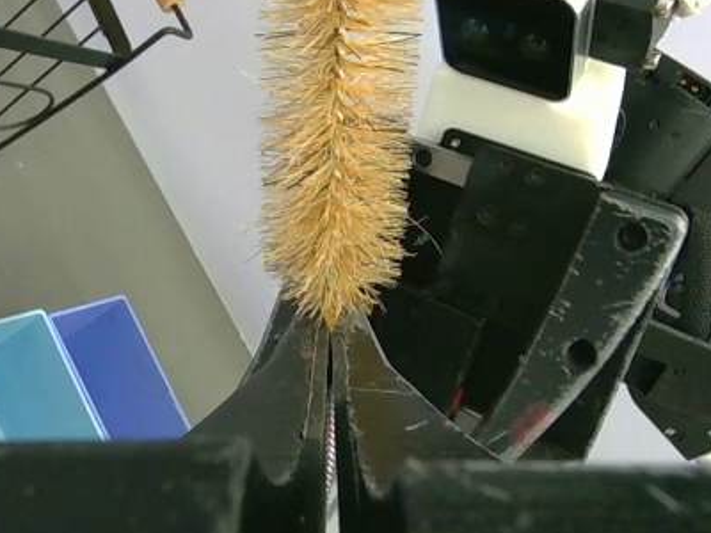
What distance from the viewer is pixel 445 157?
21.3cm

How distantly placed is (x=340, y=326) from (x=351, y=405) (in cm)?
3.6

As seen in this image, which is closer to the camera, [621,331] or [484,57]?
[621,331]

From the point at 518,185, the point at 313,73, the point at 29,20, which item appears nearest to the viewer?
the point at 313,73

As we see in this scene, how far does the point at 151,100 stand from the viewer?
0.76 m

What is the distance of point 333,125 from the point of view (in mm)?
117

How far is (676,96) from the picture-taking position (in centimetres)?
24.1

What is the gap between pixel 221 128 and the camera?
746 mm

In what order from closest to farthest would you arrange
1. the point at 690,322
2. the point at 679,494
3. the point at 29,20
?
the point at 679,494, the point at 690,322, the point at 29,20

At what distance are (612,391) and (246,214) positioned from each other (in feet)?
1.91

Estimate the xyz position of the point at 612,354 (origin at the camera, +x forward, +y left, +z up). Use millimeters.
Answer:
(189, -68, -23)

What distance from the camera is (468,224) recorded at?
20.6 centimetres

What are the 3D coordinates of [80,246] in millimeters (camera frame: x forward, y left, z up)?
(560, 225, 17)

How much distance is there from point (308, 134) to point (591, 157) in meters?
0.11

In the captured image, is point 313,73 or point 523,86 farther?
point 523,86

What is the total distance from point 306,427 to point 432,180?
0.14m

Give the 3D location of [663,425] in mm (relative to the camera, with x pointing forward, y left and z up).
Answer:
(284, -123, -63)

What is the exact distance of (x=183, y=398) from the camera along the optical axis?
1.915 ft

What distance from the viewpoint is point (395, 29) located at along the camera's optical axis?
11.6 cm

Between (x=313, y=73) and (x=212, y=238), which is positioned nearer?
(x=313, y=73)

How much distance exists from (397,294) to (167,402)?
0.29 metres

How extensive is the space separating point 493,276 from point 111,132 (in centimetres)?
56.5

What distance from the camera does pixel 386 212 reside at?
126 mm
